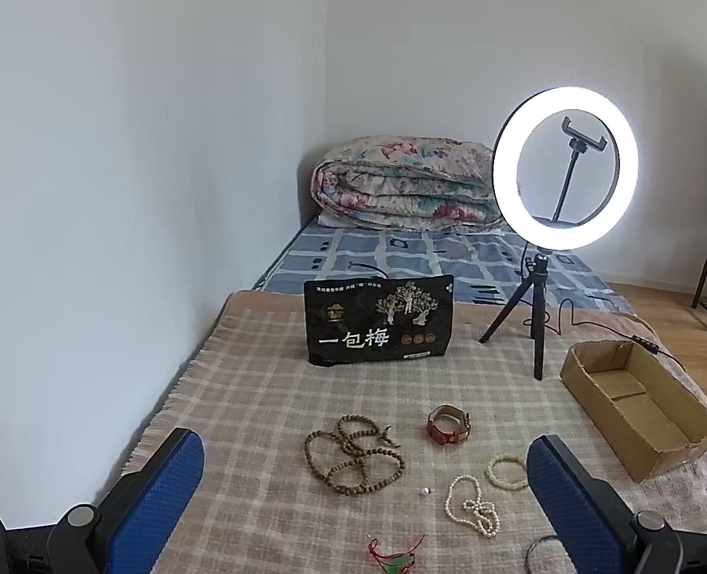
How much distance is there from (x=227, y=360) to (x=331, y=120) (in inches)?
54.32

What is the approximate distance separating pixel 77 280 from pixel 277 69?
852 millimetres

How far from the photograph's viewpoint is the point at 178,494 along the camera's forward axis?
0.281ft

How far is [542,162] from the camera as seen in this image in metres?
1.69

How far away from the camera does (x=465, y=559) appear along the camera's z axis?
12.26 inches

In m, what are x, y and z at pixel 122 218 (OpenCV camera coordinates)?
(-0.292, -0.093, 0.431)

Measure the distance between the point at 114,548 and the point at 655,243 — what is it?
244.0 cm

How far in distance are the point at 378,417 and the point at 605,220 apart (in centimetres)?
47.1

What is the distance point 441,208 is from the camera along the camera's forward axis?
4.469 ft

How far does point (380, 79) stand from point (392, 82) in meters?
0.06

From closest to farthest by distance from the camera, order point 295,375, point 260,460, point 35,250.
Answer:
1. point 35,250
2. point 260,460
3. point 295,375

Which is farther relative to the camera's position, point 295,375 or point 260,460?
point 295,375

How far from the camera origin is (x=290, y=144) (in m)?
1.19

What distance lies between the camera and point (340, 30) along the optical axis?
1.48 m

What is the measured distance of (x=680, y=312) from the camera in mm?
1546

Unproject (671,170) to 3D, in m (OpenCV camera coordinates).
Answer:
(1.716, -0.689, 1.539)

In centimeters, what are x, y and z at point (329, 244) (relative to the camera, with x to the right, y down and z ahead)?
(-7.4, -13.5, 123.8)

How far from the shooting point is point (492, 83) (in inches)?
60.23

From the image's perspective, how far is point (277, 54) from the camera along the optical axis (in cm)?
93.1

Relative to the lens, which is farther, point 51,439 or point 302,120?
point 302,120

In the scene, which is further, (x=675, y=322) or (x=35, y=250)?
(x=675, y=322)

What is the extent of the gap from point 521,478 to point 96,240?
1.908 feet

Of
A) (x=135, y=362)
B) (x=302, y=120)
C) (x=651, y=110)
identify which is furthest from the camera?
(x=651, y=110)
